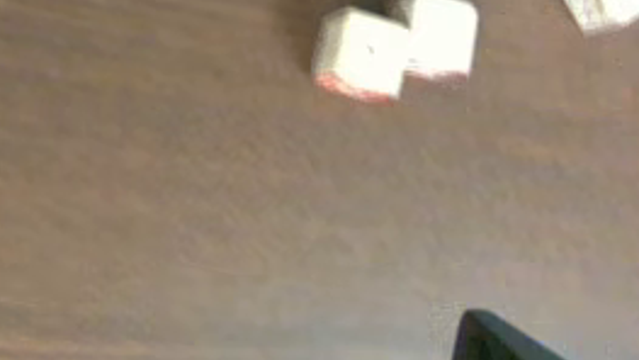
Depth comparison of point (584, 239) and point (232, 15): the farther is point (584, 239).
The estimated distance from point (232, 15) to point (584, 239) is 21.2cm.
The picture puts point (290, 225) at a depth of 37.9cm.
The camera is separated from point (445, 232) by 40.9cm.
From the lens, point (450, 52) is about 37.4cm away.
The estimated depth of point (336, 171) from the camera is 38.8cm.
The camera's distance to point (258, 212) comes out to 37.3cm.
